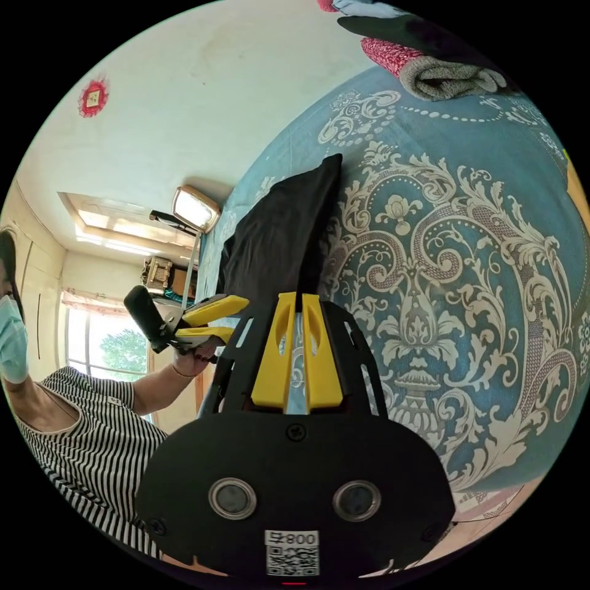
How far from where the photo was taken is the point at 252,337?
8.3 cm

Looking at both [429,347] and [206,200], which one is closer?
[429,347]

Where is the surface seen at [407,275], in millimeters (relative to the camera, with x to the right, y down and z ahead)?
(96, -20, 132)

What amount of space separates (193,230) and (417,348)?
1.378m

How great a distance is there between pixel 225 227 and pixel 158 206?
64.2 cm

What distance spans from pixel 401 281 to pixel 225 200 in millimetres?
978

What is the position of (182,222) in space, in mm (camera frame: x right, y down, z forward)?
(-805, -531, 975)

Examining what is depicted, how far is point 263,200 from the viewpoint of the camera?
37.4 centimetres

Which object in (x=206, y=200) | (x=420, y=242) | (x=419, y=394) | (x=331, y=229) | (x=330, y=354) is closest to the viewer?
(x=330, y=354)

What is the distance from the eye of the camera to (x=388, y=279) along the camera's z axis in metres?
0.146

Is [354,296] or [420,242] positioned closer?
[420,242]

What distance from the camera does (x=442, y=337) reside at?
101 millimetres

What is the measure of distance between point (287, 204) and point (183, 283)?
2.119m

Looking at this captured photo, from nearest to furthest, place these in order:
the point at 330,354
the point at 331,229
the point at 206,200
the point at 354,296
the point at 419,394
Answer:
the point at 330,354 → the point at 419,394 → the point at 354,296 → the point at 331,229 → the point at 206,200

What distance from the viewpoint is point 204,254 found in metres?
0.961

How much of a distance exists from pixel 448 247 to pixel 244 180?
76.0 cm

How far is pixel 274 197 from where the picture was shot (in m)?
0.333

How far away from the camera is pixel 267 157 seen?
463 mm

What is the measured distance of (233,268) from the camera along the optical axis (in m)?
0.453

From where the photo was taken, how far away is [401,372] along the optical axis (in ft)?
0.394

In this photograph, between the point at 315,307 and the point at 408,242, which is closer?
the point at 315,307

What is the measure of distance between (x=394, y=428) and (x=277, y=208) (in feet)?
1.180

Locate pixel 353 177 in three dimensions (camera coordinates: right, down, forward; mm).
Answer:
(76, -163, 190)
